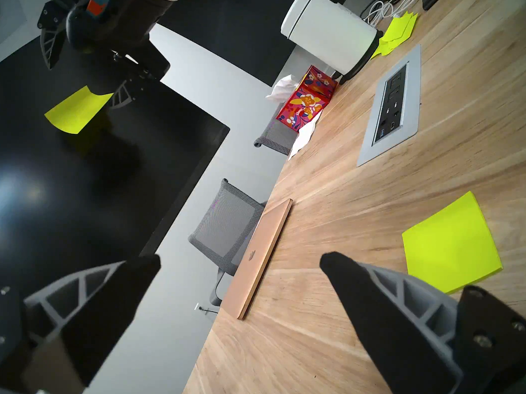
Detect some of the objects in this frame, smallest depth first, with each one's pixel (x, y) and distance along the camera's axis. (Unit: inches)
yellow sticky note: [454, 248], 6.6 in
yellow sticky note: [70, 115], 11.7 in
gray table power outlet: [393, 119], 14.3 in
yellow sticky note: [396, 28], 20.0 in
rose gold laptop: [249, 272], 22.9 in
red floral tissue box: [316, 89], 32.3 in
gray mesh chair: [277, 136], 42.3 in
gray mesh chair: [223, 235], 54.9 in

